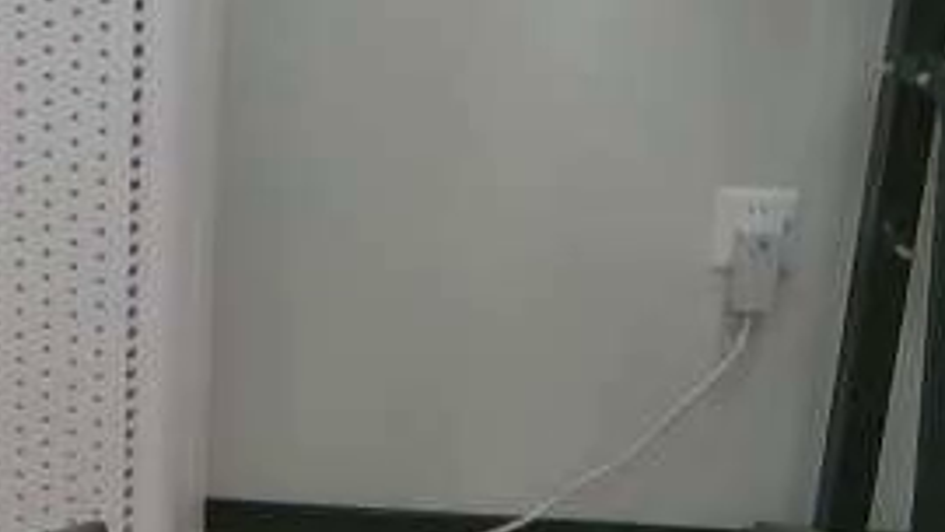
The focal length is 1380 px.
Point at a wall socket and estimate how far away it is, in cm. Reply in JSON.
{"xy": [750, 246], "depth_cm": 138.0}
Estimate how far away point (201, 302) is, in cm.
106.3
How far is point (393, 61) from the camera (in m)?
1.37
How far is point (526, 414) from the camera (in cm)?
146.1
